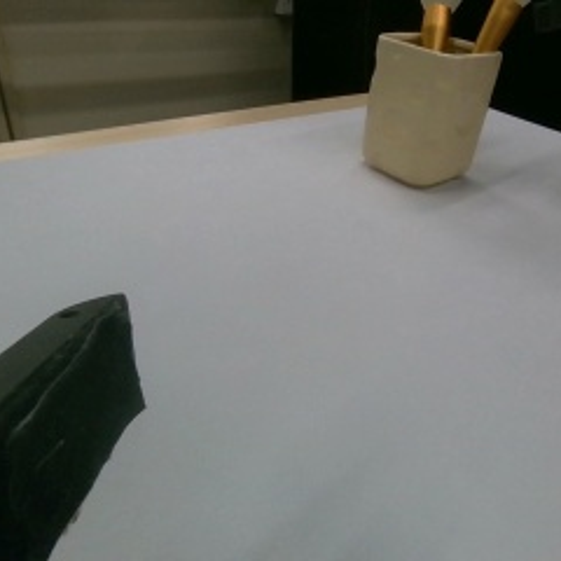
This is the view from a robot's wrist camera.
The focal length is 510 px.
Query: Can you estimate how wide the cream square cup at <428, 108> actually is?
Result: Roughly 100 mm.
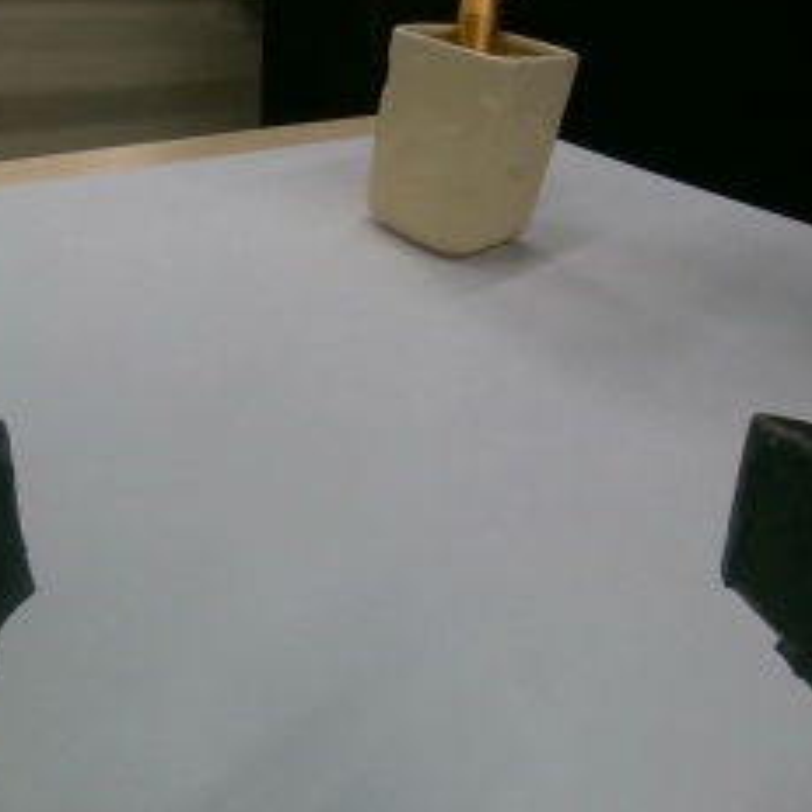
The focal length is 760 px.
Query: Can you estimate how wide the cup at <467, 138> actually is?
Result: Roughly 97 mm.
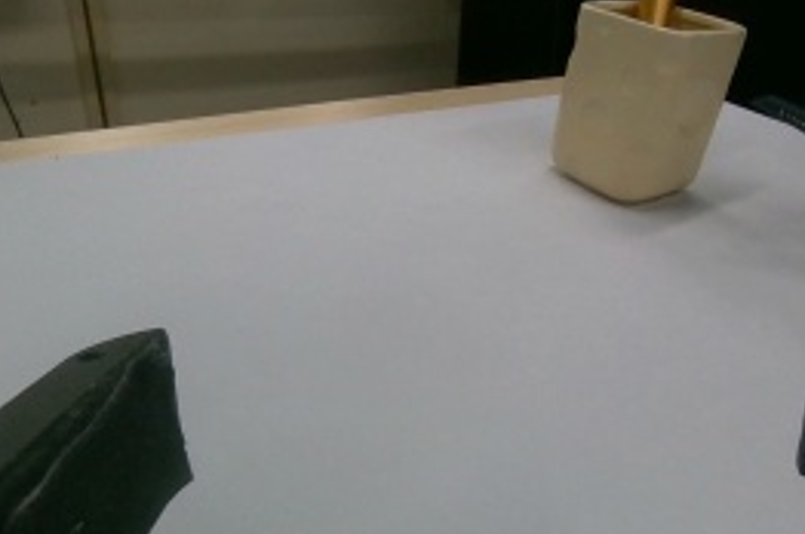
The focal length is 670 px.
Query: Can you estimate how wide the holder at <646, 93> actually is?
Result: Roughly 95 mm.
